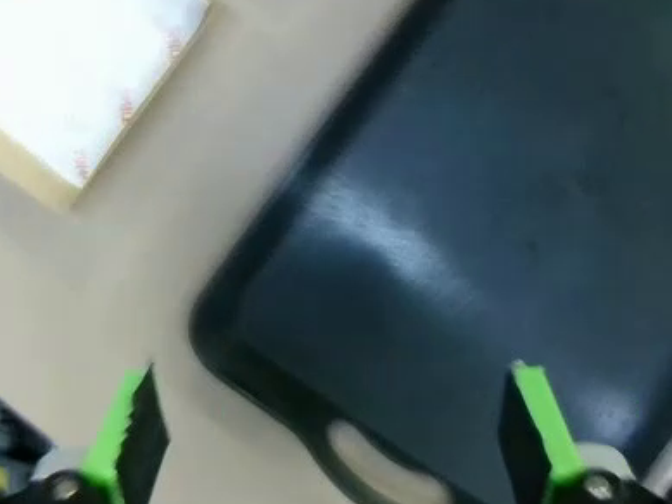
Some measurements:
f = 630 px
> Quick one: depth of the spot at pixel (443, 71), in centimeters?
I'd estimate 33.1 centimeters.
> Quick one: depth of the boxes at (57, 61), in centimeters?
I'd estimate 32.0 centimeters.
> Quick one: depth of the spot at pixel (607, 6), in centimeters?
I'd estimate 33.4 centimeters.
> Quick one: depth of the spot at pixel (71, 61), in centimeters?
I'd estimate 32.1 centimeters.
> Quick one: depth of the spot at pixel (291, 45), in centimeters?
I'd estimate 32.9 centimeters.
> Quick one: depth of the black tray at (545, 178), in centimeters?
I'd estimate 34.0 centimeters.
